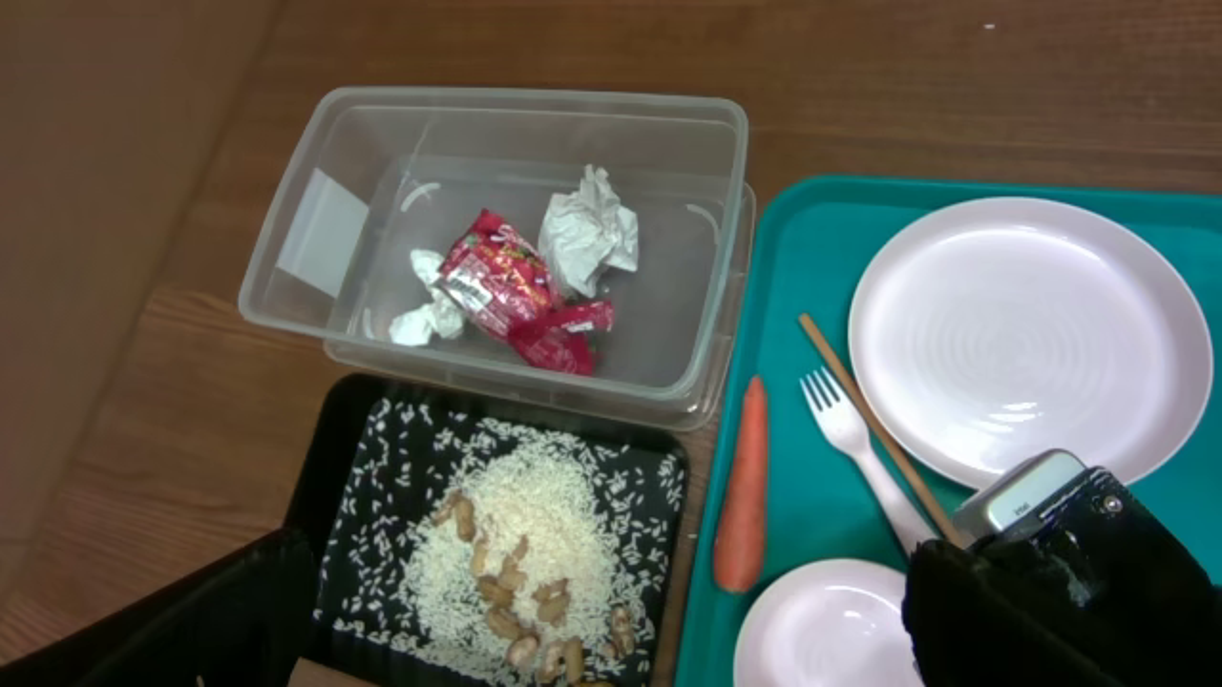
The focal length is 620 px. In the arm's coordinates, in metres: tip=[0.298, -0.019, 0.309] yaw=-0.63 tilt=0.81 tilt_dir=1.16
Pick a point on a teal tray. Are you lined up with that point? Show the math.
Teal tray: pixel (833, 218)
Where the gripper would land if lowered vertically: (721, 561)
Gap right in the picture ≈ 0.086 m
Gap up in the picture ≈ 0.226 m
Picture right, in the arm's axes = (cos(yaw), sin(yaw)) = (cos(-0.63), sin(-0.63)) = (0.808, -0.589)
Picture up, in the arm's axes = (-sin(yaw), cos(yaw)) = (0.589, 0.808)
Move = gap right × picture right + gap up × picture up = 0.086 × (0.808, -0.589) + 0.226 × (0.589, 0.808) = (0.203, 0.132) m
Goal = tip + move = (0.298, -0.019) + (0.203, 0.132) = (0.501, 0.113) m
Length of the move = √(0.203² + 0.132²) = 0.242 m
Lined up (within 0.02 m)? 0.242 ≥ 0.02, so no
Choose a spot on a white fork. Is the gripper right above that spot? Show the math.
White fork: pixel (833, 411)
Where the gripper would land if lowered vertically: (721, 561)
Gap right in the picture ≈ 0.072 m
Gap up in the picture ≈ 0.090 m
Picture right, in the arm's axes = (cos(yaw), sin(yaw)) = (cos(-0.63), sin(-0.63)) = (0.808, -0.589)
Picture up, in the arm's axes = (-sin(yaw), cos(yaw)) = (0.589, 0.808)
Move = gap right × picture right + gap up × picture up = 0.072 × (0.808, -0.589) + 0.090 × (0.589, 0.808) = (0.111, 0.030) m
Goal = tip + move = (0.298, -0.019) + (0.111, 0.030) = (0.409, 0.011) m
Length of the move = √(0.111² + 0.030²) = 0.115 m
Lined up (within 0.02 m)? 0.115 ≥ 0.02, so no
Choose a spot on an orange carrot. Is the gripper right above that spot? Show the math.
Orange carrot: pixel (739, 542)
Where the gripper would land if lowered vertically: (721, 561)
Gap right in the picture ≈ 0.011 m
Gap up in the picture ≈ 0.010 m
Picture right, in the arm's axes = (cos(yaw), sin(yaw)) = (cos(-0.63), sin(-0.63)) = (0.808, -0.589)
Picture up, in the arm's axes = (-sin(yaw), cos(yaw)) = (0.589, 0.808)
Move = gap right × picture right + gap up × picture up = 0.011 × (0.808, -0.589) + 0.010 × (0.589, 0.808) = (0.015, 0.002) m
Goal = tip + move = (0.298, -0.019) + (0.015, 0.002) = (0.313, -0.017) m
Length of the move = √(0.015² + 0.002²) = 0.015 m
Lined up (within 0.02 m)? 0.015 < 0.02, so yes
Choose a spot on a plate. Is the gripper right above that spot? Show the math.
Plate: pixel (1028, 333)
Where the gripper would land if lowered vertically: (721, 561)
Gap right in the picture ≈ 0.190 m
Gap up in the picture ≈ 0.133 m
Picture right, in the arm's axes = (cos(yaw), sin(yaw)) = (cos(-0.63), sin(-0.63)) = (0.808, -0.589)
Picture up, in the arm's axes = (-sin(yaw), cos(yaw)) = (0.589, 0.808)
Move = gap right × picture right + gap up × picture up = 0.190 × (0.808, -0.589) + 0.133 × (0.589, 0.808) = (0.232, -0.004) m
Goal = tip + move = (0.298, -0.019) + (0.232, -0.004) = (0.530, -0.023) m
Length of the move = √(0.232² + (-0.004)²) = 0.232 m
Lined up (within 0.02 m)? 0.232 ≥ 0.02, so no
